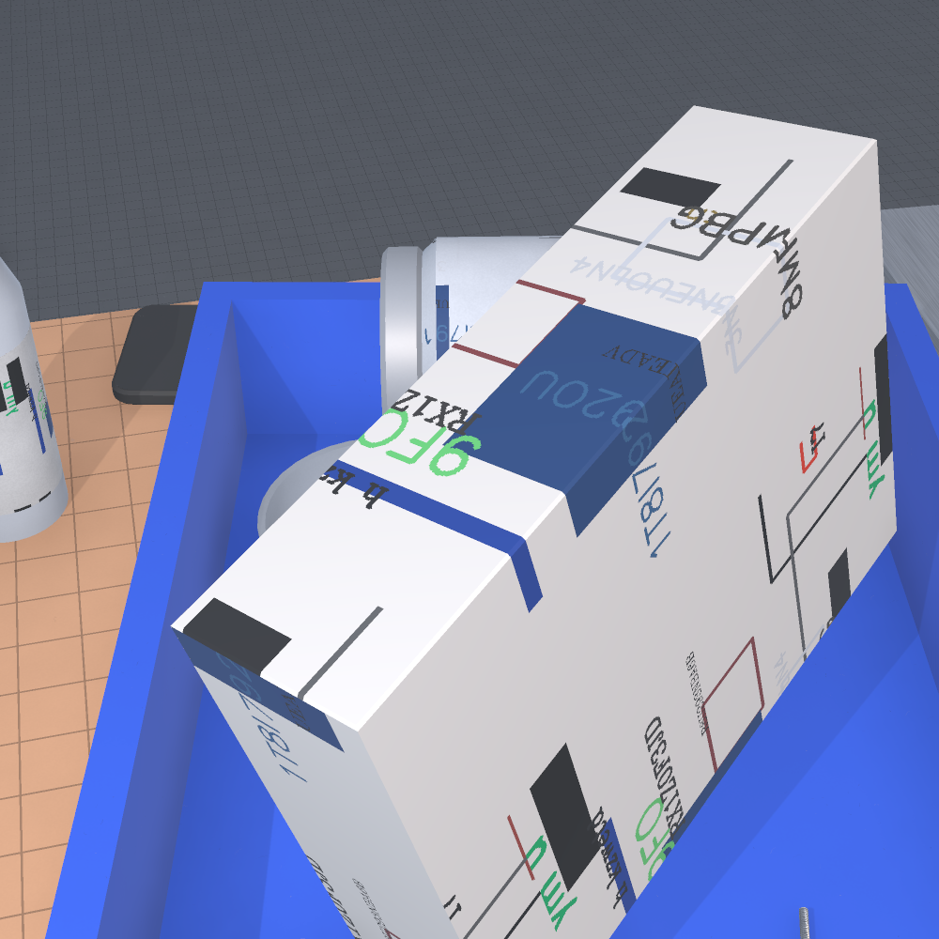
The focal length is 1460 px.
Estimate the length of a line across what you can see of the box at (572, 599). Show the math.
Actual size: about 23.2 cm
Opposite edges: (310, 861), (884, 290)
Apparent size = sqrt((884 - 310)^2 + (861 - 290)^2) = 810 px
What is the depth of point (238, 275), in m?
2.238
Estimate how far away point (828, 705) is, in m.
0.536
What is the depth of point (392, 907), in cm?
37.4
